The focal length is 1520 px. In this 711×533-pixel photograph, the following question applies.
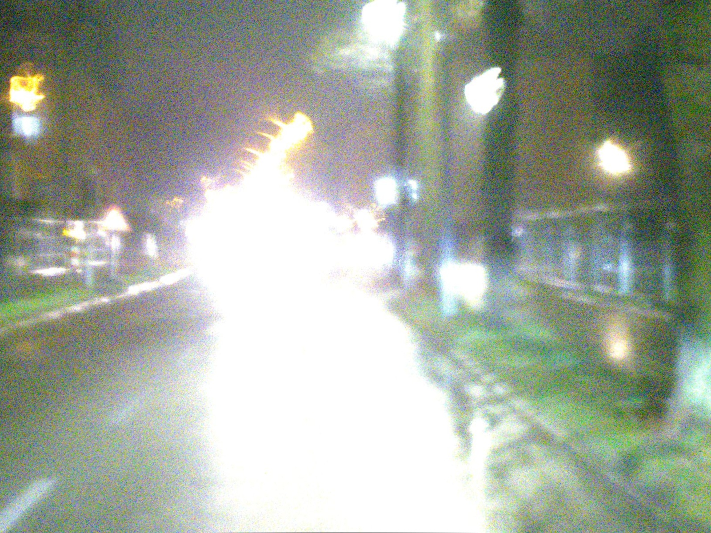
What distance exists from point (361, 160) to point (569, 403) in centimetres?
3804

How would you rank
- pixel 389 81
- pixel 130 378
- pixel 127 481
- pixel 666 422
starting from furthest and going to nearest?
pixel 389 81
pixel 130 378
pixel 666 422
pixel 127 481

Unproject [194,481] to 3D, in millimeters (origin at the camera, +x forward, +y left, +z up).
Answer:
(9588, 1016, -1345)

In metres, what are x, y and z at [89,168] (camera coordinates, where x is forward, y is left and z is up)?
(43.98, 7.70, 2.82)

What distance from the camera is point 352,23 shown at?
4652 cm

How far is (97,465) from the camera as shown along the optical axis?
10.1 metres

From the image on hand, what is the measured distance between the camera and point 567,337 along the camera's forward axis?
67.5ft

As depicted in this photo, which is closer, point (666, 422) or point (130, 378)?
point (666, 422)

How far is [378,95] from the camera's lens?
167 ft

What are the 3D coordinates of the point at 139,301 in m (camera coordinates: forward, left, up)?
(44.44, 6.31, -1.02)

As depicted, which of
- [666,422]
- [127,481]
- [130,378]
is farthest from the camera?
[130,378]

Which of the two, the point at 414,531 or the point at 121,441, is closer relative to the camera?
the point at 414,531

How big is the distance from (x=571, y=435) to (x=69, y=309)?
20.5m

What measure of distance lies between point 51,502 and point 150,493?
22.2 inches

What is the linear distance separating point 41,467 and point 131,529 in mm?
2160

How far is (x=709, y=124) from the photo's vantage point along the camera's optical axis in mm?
9669

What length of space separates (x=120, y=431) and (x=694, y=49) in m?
5.23

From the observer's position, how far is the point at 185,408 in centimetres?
1344

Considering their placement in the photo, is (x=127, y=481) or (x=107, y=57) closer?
(x=127, y=481)

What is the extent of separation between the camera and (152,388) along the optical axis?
51.4 feet

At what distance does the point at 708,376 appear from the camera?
31.3 feet

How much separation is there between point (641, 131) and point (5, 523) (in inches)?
182

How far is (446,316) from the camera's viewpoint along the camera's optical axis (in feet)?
92.0
